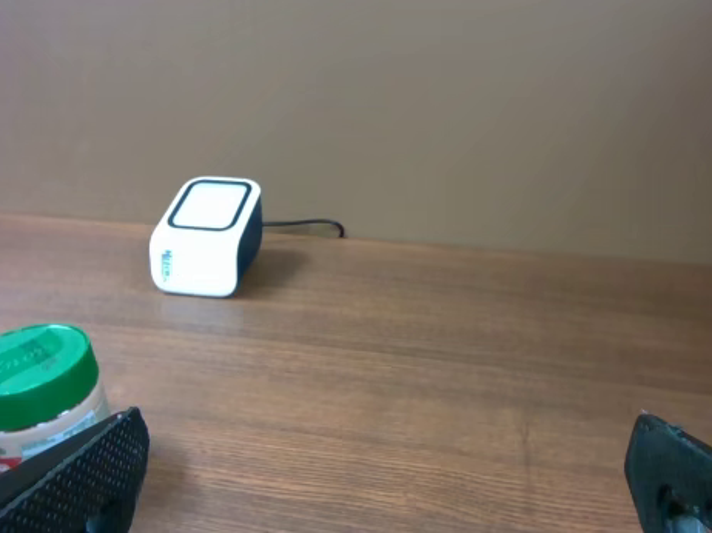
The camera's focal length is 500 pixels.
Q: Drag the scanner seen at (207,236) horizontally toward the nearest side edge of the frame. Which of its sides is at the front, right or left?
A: left
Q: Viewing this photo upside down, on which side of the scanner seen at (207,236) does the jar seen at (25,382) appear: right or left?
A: right
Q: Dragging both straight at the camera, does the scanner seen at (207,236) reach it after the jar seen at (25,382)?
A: yes
